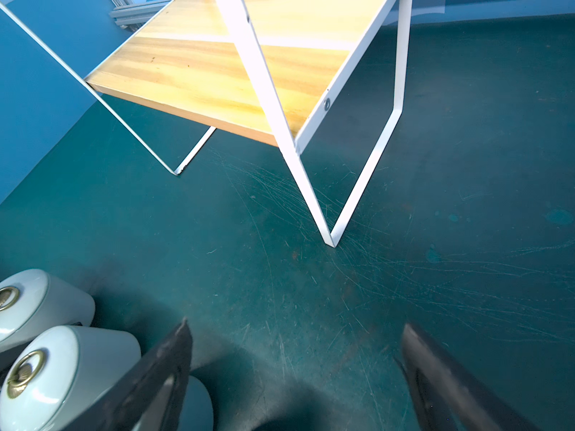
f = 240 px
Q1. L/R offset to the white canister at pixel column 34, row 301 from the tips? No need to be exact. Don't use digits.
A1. twenty-seven centimetres to the left

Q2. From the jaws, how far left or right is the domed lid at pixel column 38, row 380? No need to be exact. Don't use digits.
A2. twenty centimetres to the left

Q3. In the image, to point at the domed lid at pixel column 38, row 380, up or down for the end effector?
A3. down

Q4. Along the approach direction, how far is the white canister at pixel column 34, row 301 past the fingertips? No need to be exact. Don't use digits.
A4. twelve centimetres

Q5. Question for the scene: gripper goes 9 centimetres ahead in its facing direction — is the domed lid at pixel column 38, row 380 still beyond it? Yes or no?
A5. no

